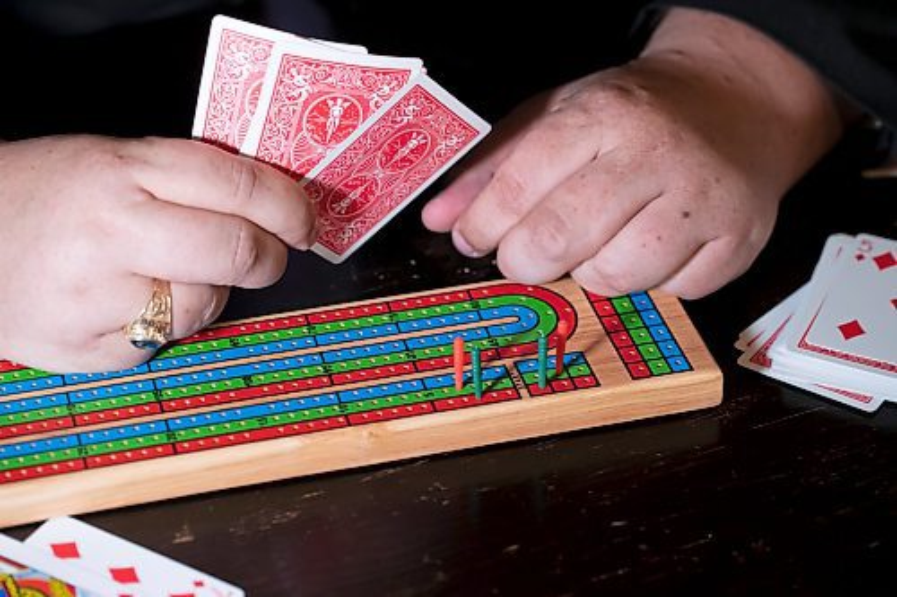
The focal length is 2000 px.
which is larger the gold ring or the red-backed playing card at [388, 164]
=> The red-backed playing card.
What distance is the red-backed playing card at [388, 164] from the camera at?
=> Roughly 82.2 centimeters.
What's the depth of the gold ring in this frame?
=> Roughly 77.6 centimeters.
